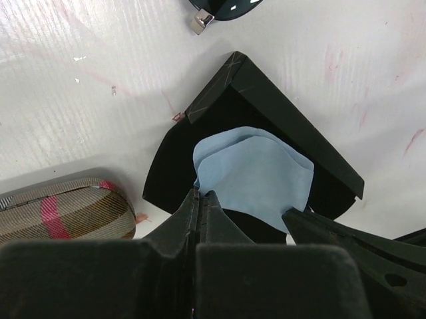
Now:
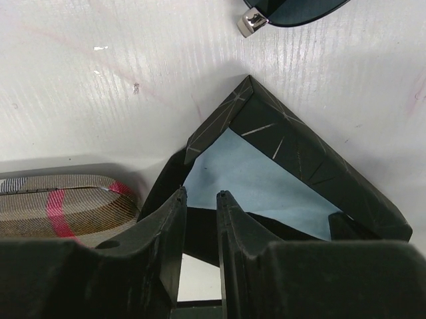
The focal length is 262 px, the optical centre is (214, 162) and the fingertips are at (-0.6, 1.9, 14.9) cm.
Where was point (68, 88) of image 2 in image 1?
[50, 98]
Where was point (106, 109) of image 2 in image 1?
[88, 114]
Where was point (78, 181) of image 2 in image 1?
[68, 186]
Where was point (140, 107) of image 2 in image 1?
[118, 107]
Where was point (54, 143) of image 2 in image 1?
[37, 156]
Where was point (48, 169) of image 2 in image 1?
[33, 185]
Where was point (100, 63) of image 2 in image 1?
[79, 71]
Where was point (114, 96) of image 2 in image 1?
[94, 100]
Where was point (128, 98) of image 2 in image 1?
[107, 100]
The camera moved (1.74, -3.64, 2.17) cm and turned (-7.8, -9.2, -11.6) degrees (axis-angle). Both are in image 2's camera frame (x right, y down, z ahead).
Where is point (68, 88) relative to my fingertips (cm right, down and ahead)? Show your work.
Same point in image 1: (50, 98)
Lens distortion: small
Corrected for the turn = (50, 98) rotated by (7.8, 9.2, 11.6) degrees = (116, 38)
Shift in y = 38 - 88 = -50 px
Pixels from centre = 38 - 162 = -124 px
Depth = (focal length * move down - pixels from centre * move ahead) / shift = (262 * (-3.64) - (-124) * 2.17) / (-50) = (-953.68 - (-269.08)) / (-50) = -684.6 / (-50) = 13.7 cm
Right of the camera = (x - centre x) * depth / focal length = (68 - 214) * 13.7 / 262 = -7.6 cm
Down from the camera = (y - centre y) * depth / focal length = (88 - 162) * 13.7 / 262 = -3.9 cm
From the fingertips = (right, down, depth) - fingertips = (-7.6, -3.9, 13.7) - (-0.6, 1.9, 14.9) = (-7.0, -5.8, -1.2) cm
Would the fingertips close on that exact spot? no
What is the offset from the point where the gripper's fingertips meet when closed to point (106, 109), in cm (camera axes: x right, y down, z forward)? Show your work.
Same point in image 1: (88, 114)
Lens distortion: small
Corrected for the turn = (88, 114) rotated by (7.8, 9.2, 11.6) degrees = (148, 60)
Shift in y = 60 - 109 = -49 px
Pixels from centre = 60 - 162 = -102 px
Depth = (focal length * move down - pixels from centre * move ahead) / shift = (262 * (-3.64) - (-102) * 2.17) / (-49) = (-953.68 - (-221.34)) / (-49) = -732.34 / (-49) = 14.9 cm
Right of the camera = (x - centre x) * depth / focal length = (106 - 214) * 14.9 / 262 = -6.1 cm
Down from the camera = (y - centre y) * depth / focal length = (109 - 162) * 14.9 / 262 = -3.0 cm
From the fingertips = (right, down, depth) - fingertips = (-6.1, -3.0, 14.9) - (-0.6, 1.9, 14.9) = (-5.5, -4.9, 0.0) cm
Would the fingertips close on that exact spot? no
